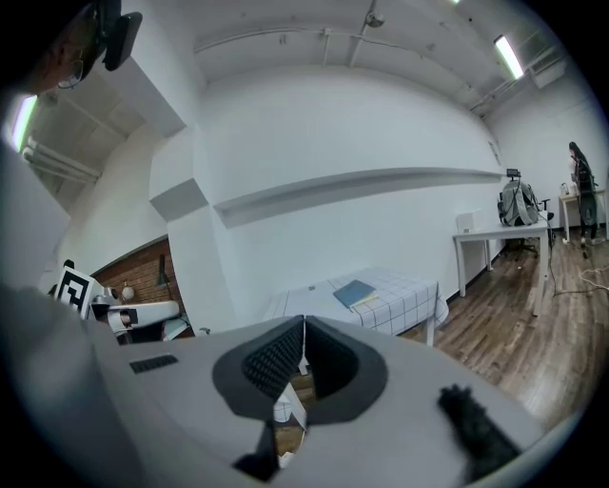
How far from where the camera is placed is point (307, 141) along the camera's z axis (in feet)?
3.02

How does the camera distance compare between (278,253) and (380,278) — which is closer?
(380,278)

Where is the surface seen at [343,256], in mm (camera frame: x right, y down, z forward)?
(278, 100, 1071)

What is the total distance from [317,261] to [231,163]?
94.6 cm

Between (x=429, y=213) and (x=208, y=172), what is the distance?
1953mm

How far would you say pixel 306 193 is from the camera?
3.490 ft

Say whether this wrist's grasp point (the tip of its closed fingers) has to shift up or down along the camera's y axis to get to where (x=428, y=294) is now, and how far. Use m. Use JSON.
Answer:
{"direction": "down", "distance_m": 0.158}

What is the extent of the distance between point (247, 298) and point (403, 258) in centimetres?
132.9

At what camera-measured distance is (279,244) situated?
103.9 centimetres

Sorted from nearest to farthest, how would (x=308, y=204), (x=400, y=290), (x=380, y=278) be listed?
1. (x=400, y=290)
2. (x=380, y=278)
3. (x=308, y=204)

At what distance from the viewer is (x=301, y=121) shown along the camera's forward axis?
92.5 centimetres

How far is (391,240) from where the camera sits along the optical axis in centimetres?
110.5

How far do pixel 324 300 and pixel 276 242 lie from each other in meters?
0.55

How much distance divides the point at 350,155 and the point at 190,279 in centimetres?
143.1

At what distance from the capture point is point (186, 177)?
673 mm

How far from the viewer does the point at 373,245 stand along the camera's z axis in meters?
1.09

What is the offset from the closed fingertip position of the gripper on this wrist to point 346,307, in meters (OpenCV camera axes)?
(0.173, 0.208, 0.445)

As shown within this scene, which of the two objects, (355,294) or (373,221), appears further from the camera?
(373,221)

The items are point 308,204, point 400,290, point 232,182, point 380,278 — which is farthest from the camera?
point 308,204

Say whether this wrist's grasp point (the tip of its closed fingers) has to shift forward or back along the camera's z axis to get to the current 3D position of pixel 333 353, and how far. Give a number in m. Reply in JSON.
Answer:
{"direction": "back", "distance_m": 0.029}

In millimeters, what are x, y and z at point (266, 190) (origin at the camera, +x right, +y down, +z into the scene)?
(-263, -357, 905)

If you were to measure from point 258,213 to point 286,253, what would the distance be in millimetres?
369

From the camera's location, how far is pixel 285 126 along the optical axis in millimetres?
913

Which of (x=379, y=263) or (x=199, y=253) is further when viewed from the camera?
(x=379, y=263)

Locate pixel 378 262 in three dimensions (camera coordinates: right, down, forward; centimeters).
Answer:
(58.2, 15.3, 109.1)

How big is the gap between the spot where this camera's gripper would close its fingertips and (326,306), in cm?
57.4

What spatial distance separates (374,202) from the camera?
110.3cm
